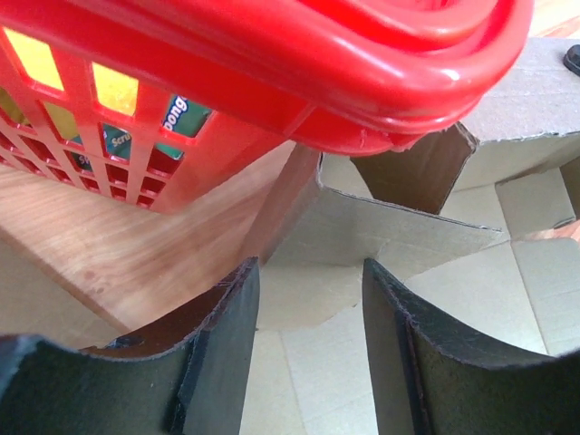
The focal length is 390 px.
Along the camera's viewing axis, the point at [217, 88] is 5.4 centimeters out.
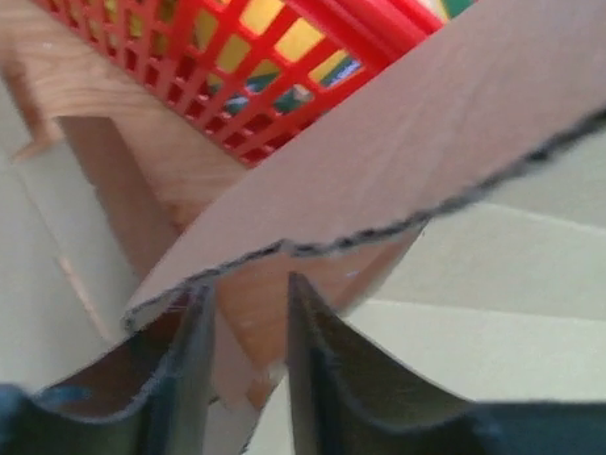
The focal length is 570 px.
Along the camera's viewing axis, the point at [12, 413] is 3.4 centimeters out.
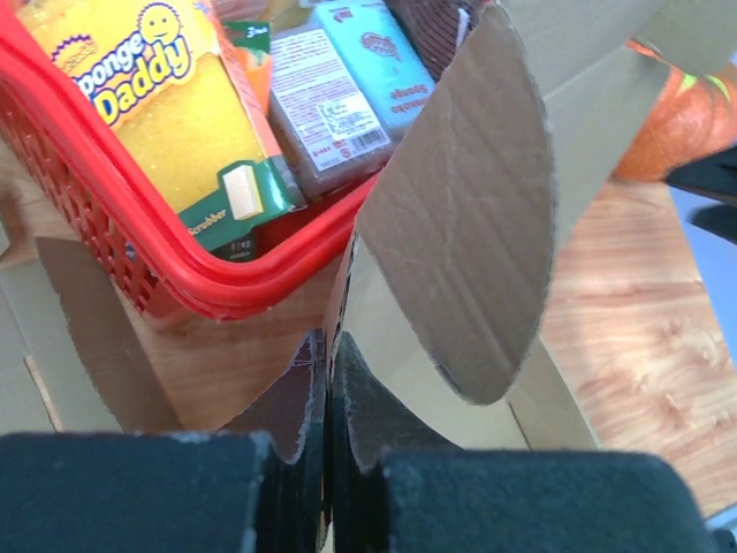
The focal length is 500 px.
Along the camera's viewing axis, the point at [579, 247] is 60.1 centimeters out.
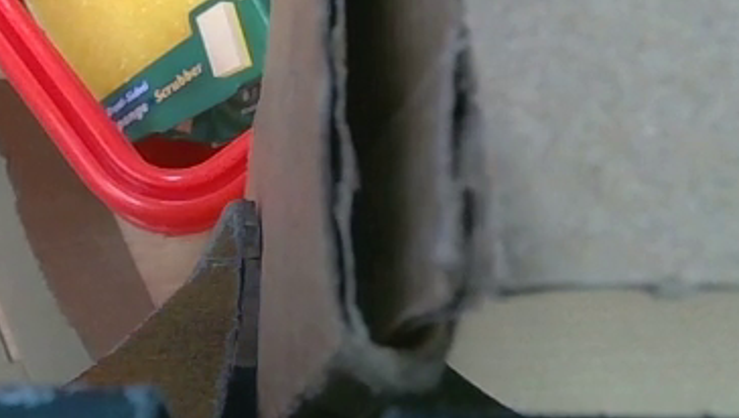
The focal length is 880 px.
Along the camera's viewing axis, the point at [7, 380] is 39.5 centimeters out.
